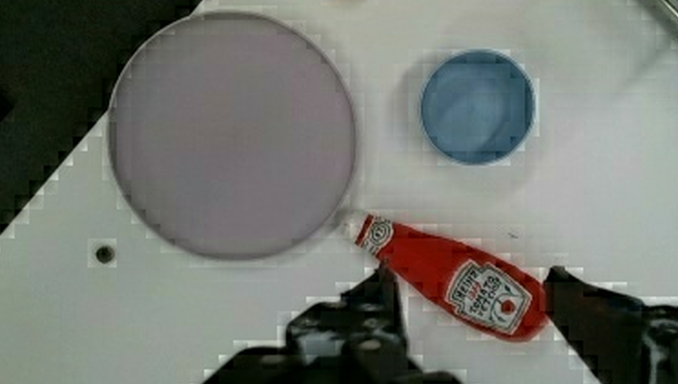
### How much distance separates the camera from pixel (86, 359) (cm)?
Roughly 58.5 centimeters.

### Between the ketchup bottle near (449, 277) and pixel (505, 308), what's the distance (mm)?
I get 60 millimeters.

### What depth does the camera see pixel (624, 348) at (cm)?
Pixel (624, 348) sits about 13.2 centimeters away.

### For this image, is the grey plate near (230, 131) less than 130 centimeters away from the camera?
Yes.

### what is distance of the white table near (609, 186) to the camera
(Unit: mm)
It's 581 millimeters away.

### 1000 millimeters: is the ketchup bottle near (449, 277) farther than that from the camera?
No.

